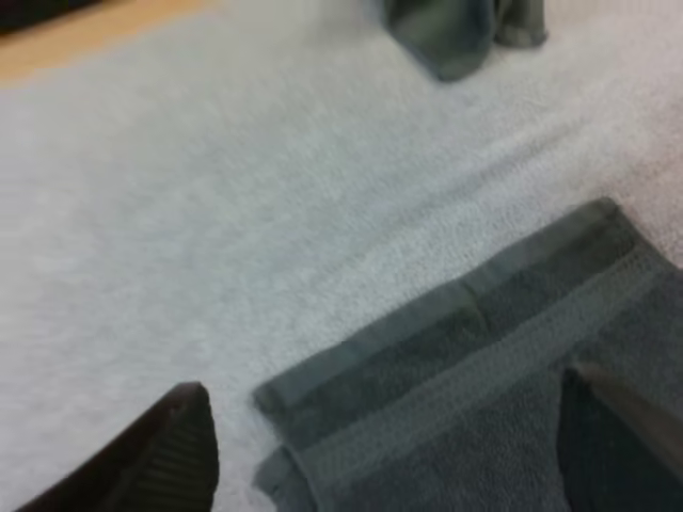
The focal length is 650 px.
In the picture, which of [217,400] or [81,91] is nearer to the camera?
[217,400]

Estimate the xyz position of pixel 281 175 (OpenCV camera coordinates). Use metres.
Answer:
(-0.049, -0.062, 0.436)

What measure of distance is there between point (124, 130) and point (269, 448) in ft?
0.778

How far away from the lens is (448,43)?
49.3 centimetres

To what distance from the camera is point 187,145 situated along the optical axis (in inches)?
17.26

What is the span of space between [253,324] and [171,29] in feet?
0.829

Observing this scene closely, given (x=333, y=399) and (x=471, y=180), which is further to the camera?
(x=471, y=180)

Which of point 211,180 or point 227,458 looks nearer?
point 227,458

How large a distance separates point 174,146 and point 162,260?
8.9 centimetres

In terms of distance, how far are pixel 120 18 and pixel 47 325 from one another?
0.252 meters

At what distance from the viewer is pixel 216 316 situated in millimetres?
378

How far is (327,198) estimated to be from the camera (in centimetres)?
43.0

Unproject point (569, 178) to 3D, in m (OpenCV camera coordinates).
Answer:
(0.152, -0.063, 0.464)

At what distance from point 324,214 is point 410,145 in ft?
0.290

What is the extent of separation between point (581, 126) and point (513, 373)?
0.721 ft

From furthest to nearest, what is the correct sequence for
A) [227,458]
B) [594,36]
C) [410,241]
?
[594,36]
[410,241]
[227,458]

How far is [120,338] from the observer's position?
1.198 ft

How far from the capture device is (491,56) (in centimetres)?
52.1

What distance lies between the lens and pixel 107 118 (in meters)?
0.441

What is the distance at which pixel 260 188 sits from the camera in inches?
16.87

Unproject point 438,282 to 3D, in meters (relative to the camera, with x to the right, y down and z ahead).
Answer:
(0.052, 0.009, 0.407)

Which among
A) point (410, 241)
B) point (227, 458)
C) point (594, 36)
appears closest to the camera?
point (227, 458)

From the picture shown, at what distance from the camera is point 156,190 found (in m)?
0.418
